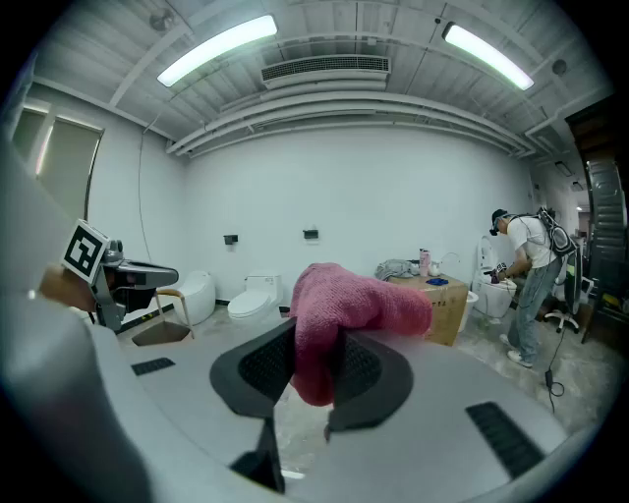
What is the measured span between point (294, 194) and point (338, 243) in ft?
2.685

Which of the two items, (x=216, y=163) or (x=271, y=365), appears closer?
(x=271, y=365)

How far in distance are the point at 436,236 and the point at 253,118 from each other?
2.808m

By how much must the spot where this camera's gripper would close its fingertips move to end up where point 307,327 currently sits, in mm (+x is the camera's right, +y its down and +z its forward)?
(2, -5, -21)

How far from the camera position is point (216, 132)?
1558 mm

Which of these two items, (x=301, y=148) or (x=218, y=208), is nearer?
(x=301, y=148)

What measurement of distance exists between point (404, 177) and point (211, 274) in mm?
3081

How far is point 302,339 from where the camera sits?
8.4 centimetres

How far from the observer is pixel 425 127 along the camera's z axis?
1.377 meters

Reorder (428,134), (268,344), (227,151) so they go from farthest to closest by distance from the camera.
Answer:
(227,151) > (428,134) > (268,344)

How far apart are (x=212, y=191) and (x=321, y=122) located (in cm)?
186.0

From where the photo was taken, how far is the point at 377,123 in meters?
1.471

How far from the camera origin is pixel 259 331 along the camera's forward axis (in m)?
0.079

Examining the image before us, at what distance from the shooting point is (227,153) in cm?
184.4

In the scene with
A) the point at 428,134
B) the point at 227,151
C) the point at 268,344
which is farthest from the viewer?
the point at 227,151

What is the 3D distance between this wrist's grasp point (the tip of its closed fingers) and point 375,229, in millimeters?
1775

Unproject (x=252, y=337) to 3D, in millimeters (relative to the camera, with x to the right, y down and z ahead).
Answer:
(-34, 48, 71)

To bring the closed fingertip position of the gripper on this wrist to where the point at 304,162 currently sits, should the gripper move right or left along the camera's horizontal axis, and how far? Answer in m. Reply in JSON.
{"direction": "left", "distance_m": 0.127}

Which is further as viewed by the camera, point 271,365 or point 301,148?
point 301,148

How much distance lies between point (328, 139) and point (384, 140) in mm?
726

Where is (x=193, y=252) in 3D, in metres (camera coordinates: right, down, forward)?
(-2.036, 0.062, 2.089)

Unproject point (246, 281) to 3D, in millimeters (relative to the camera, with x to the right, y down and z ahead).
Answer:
(-806, 379, 1640)

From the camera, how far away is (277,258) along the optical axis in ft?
6.227

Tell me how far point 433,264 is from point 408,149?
1.472 meters

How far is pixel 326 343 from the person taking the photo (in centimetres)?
8.1

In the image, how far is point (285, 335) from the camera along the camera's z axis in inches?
3.31

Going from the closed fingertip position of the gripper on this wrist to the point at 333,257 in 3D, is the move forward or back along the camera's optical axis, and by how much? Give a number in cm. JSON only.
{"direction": "forward", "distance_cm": 169.3}
